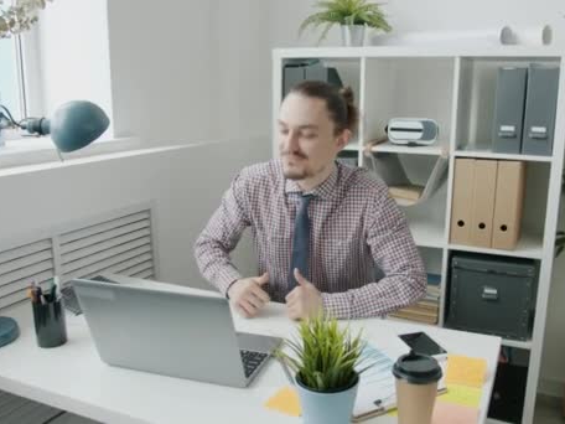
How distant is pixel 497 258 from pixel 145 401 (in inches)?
63.0

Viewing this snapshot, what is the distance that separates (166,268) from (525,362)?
5.35ft

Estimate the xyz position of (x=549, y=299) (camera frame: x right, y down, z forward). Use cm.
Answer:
(121, 39, 258)

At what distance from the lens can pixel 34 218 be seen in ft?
5.62

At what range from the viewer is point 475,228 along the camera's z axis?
2.22 meters

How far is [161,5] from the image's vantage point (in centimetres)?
234

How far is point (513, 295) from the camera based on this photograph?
2.21m

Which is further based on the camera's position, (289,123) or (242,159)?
(242,159)

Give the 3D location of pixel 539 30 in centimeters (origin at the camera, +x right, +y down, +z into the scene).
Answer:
(94, -67, 210)

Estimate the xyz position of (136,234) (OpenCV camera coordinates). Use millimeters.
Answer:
(-528, 83, 2145)

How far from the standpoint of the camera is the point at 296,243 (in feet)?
5.76

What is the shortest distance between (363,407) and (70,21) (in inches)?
70.4

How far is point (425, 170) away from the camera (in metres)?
2.65

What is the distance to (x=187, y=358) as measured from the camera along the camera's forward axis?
118 cm

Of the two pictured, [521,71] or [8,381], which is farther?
[521,71]

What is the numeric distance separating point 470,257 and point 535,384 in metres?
0.55

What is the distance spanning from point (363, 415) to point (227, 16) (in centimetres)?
214

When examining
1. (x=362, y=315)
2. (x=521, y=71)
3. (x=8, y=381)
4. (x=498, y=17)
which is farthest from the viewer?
(x=498, y=17)

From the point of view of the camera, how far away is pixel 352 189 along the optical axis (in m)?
1.77

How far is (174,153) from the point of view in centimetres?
228

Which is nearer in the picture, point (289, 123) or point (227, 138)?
point (289, 123)

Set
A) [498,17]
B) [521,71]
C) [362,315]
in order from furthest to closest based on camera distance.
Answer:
[498,17] > [521,71] > [362,315]

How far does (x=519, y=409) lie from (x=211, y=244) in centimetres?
150
